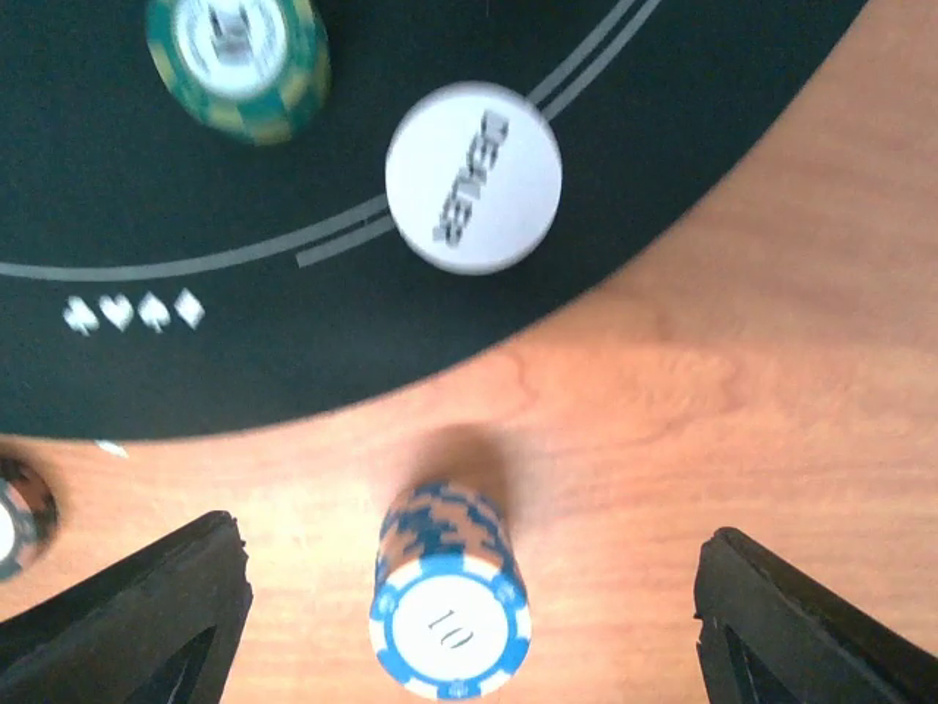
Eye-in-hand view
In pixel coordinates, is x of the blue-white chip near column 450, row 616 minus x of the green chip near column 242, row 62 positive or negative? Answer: Positive.
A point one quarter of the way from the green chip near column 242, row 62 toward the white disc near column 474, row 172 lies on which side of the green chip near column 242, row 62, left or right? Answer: Right.
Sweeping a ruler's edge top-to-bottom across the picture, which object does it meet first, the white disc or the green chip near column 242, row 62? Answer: The green chip.
